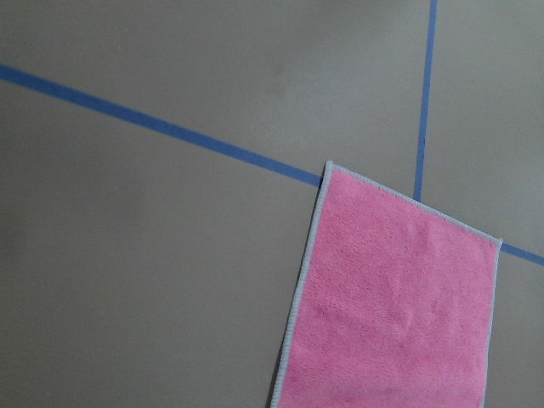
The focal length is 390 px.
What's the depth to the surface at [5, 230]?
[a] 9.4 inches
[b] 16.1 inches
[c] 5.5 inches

[a]

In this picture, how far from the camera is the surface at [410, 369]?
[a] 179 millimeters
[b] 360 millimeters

[b]

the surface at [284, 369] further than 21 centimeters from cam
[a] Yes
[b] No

[a]

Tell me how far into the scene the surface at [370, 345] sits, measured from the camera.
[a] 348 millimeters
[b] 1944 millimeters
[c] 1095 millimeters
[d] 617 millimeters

[a]

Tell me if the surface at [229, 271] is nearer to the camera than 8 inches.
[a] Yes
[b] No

[b]

